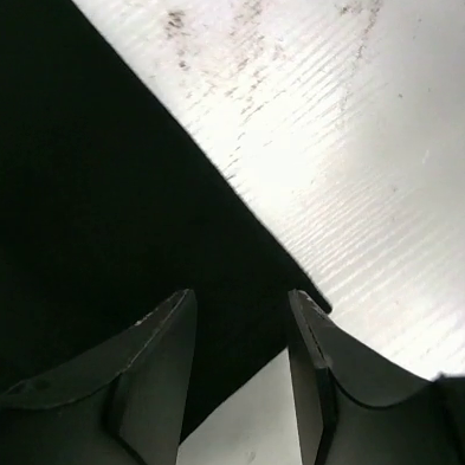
### How far ahead of your fingertips is the black fabric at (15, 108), counting only the way the gripper faces (cm)?
Something like 7.5 cm.

### Where's the black fabric relative to the claw, left or right?
Easy: left.

